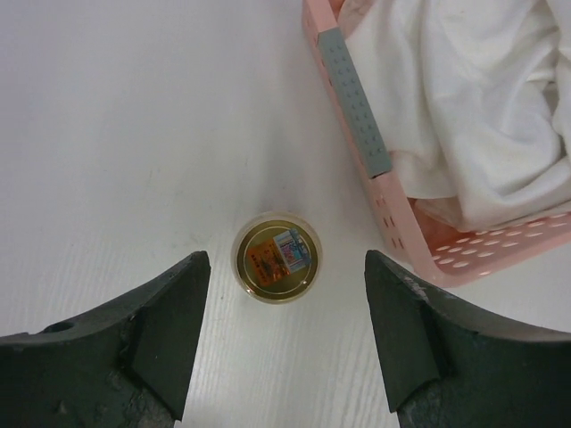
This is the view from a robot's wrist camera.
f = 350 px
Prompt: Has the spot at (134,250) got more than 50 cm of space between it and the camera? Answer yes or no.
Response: No.

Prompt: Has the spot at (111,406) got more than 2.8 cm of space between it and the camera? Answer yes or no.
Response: Yes.

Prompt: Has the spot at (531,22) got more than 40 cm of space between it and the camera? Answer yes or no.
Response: No.

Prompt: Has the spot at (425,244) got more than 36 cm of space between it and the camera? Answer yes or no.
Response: No.

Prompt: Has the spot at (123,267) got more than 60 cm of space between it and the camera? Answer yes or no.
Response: No.

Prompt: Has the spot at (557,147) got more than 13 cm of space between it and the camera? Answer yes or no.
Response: Yes.

